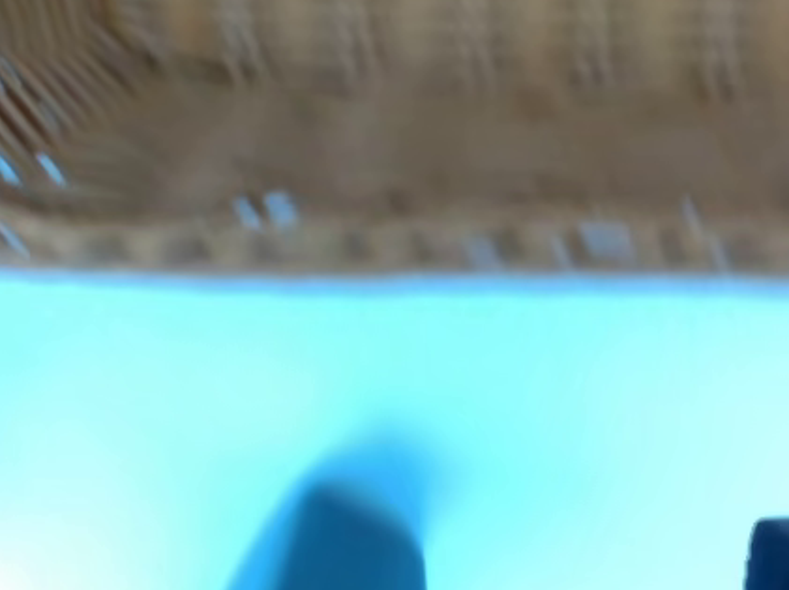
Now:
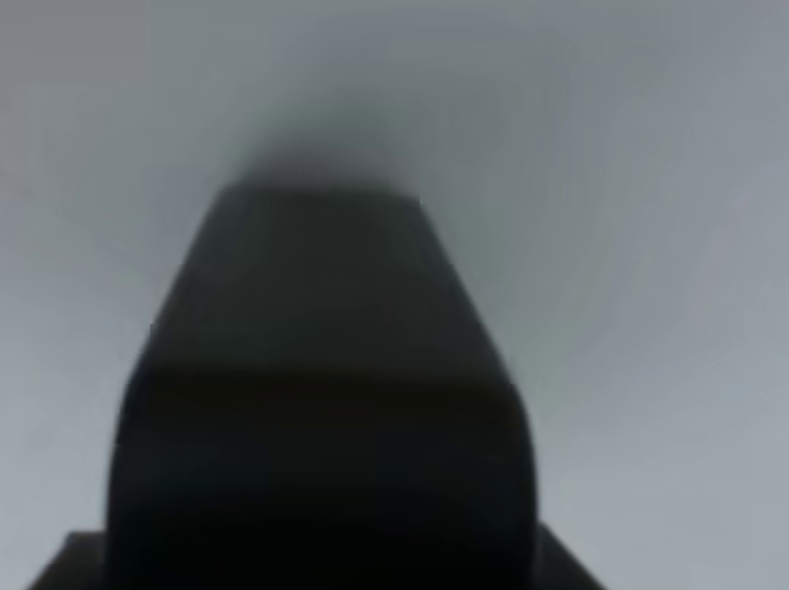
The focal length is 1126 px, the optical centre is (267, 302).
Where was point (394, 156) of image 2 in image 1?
[412, 464]
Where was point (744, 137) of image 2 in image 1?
[648, 527]
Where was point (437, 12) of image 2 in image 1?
[468, 382]
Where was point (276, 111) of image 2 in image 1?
[342, 411]
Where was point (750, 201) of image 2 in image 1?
[640, 569]
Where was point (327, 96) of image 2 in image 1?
[378, 412]
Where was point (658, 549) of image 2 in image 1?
out of view
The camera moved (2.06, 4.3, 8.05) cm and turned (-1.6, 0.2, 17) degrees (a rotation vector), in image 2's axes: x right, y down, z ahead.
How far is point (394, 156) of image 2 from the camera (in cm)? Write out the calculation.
In image 1: (412, 464)
Lens distortion: small
With the camera's turn undone = (412, 464) rotated by (1.6, -0.2, -17) degrees = (444, 384)
Parallax in y = 384 - 156 = 228 px
Pixels from centre = 384 - 302 = 82 px
Depth = (focal length · move down - pixels from centre · move ahead) / parallax = (1126 · 4.3 - 82 · 8.05) / 228 = (4841.8 - 660.1) / 228 = 4181.7 / 228 = 18.3 cm
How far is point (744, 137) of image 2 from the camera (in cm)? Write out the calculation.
In image 1: (648, 527)
Lens distortion: small
With the camera's turn undone = (648, 527) rotated by (1.6, -0.2, -17) degrees = (687, 375)
Parallax in y = 375 - 137 = 238 px
Pixels from centre = 375 - 302 = 73 px
Depth = (focal length · move down - pixels from centre · move ahead) / parallax = (1126 · 4.3 - 73 · 8.05) / 238 = (4841.8 - 587.65) / 238 = 4254.15 / 238 = 17.9 cm
